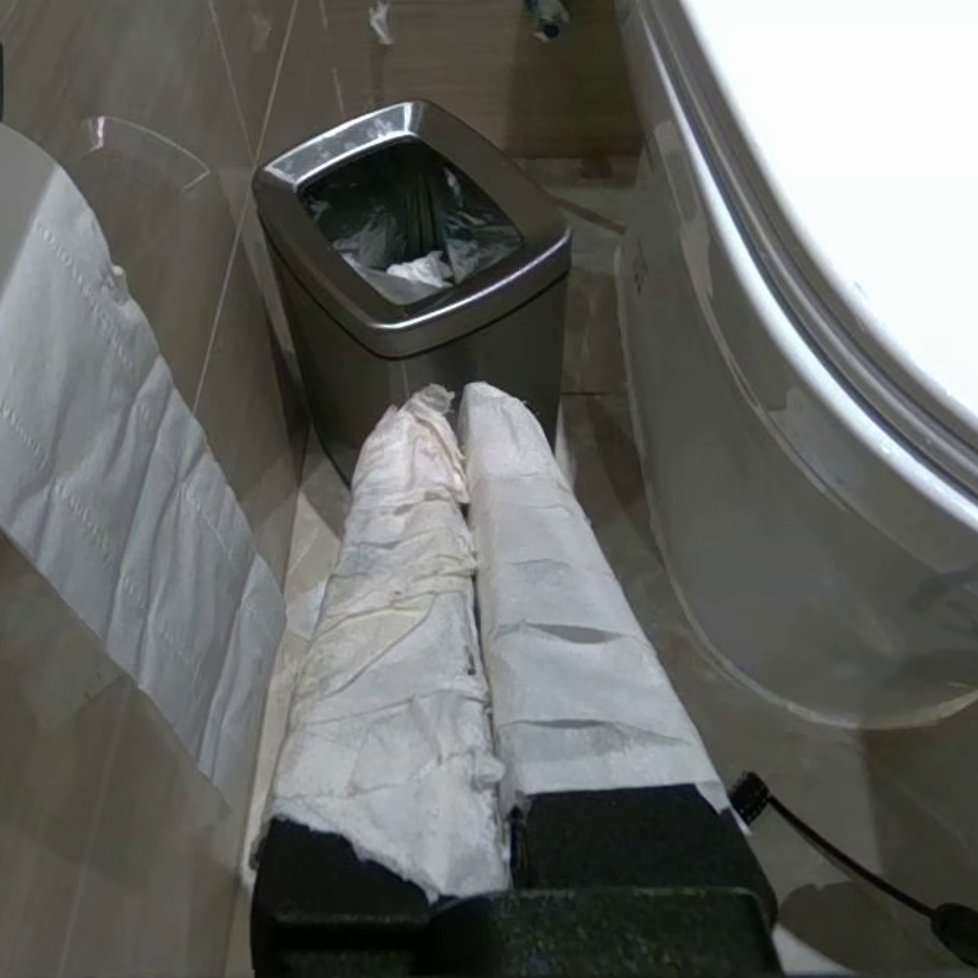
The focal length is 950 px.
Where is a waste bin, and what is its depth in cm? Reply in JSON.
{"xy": [415, 232], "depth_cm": 86.1}
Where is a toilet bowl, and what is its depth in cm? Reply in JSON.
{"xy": [956, 261], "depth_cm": 39.3}
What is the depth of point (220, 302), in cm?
71.6
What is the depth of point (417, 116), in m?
0.788
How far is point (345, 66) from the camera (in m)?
1.165
